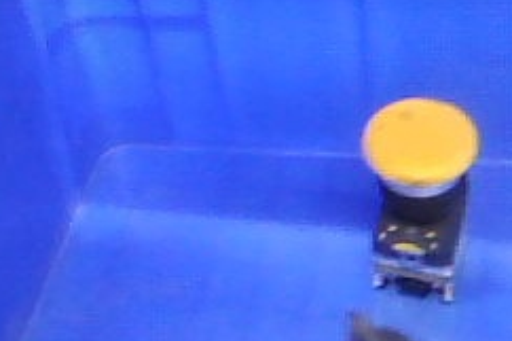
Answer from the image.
Q: Width across the orange-yellow domed button at pixel (419, 142), please. A rough figure will do. Spell it out.
A: Four centimetres
Q: Depth-wise, which is further back, the deep blue ribbed plastic crate at pixel (66, 174) or the orange-yellow domed button at pixel (419, 142)?
A: The deep blue ribbed plastic crate
